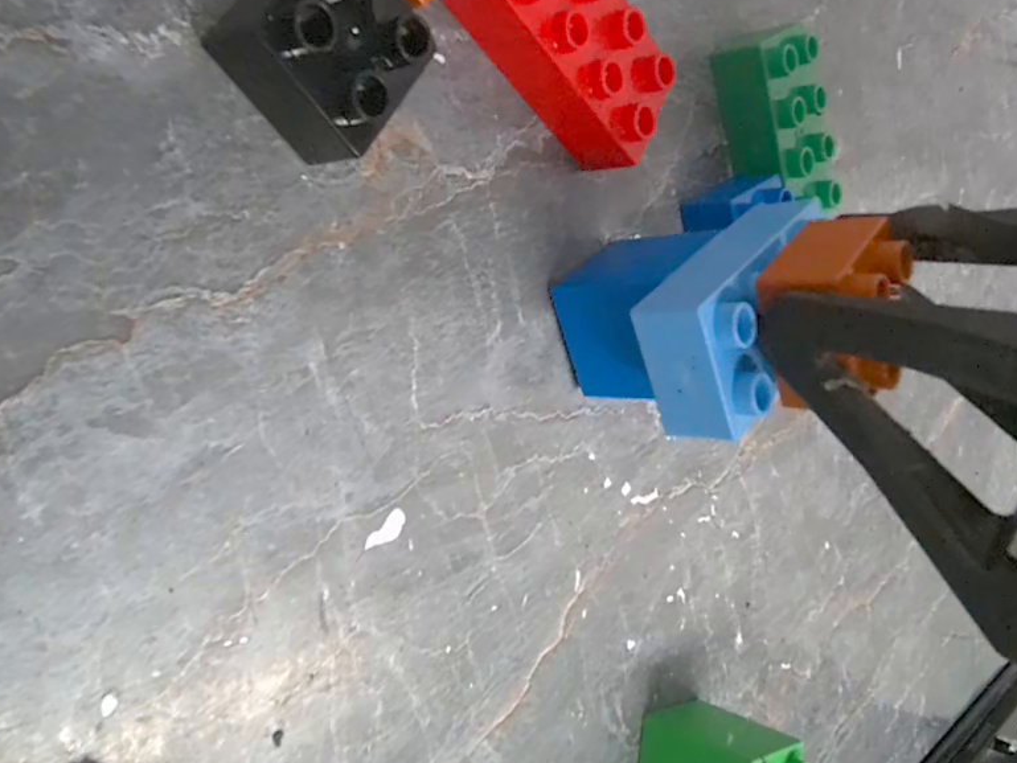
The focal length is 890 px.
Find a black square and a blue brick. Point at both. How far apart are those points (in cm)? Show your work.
Black square: pixel (319, 41), depth ≈ 16.5 cm
Blue brick: pixel (716, 389), depth ≈ 20.1 cm
Offset across the image ≈ 10.4 cm
Depth offset = 20.1 - 16.5 = 3.6 cm
Straight-line distance = √(offset across the image² + depth offset²) = √(10.4² + 3.6²) = 11.0 cm
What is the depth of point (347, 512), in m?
0.196
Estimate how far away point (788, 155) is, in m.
0.295
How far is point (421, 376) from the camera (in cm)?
21.1
